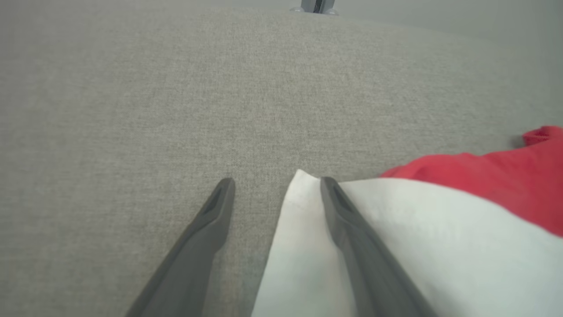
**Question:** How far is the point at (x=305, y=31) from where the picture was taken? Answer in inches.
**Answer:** 7 in

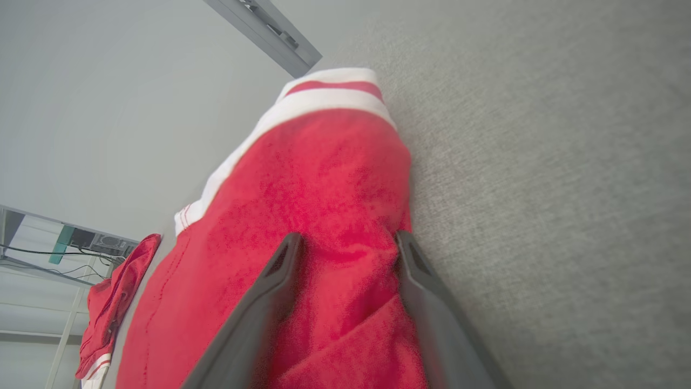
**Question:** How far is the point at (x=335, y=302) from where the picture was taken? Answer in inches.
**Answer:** 3 in

